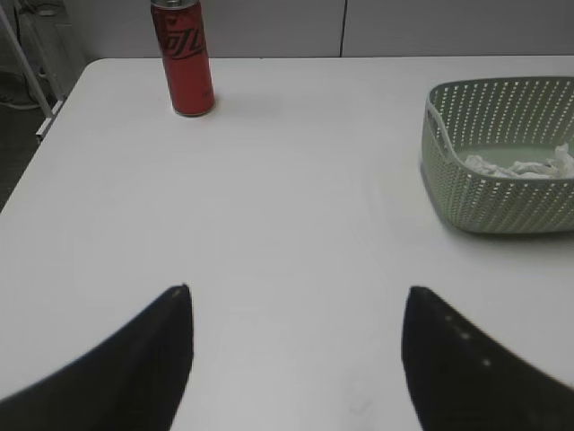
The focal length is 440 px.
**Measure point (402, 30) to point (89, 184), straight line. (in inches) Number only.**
19.1

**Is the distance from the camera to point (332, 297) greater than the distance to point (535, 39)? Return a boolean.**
false

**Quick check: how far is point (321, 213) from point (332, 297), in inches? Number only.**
4.1

